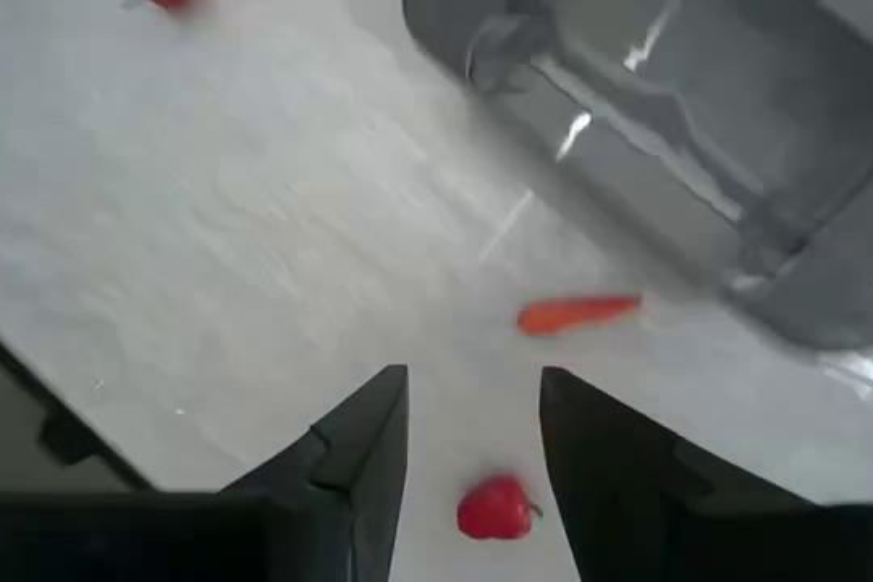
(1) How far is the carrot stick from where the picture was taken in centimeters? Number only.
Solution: 24.8
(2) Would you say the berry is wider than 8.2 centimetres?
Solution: No.
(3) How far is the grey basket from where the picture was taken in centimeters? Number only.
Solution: 23.5
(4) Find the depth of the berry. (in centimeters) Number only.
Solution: 25.0
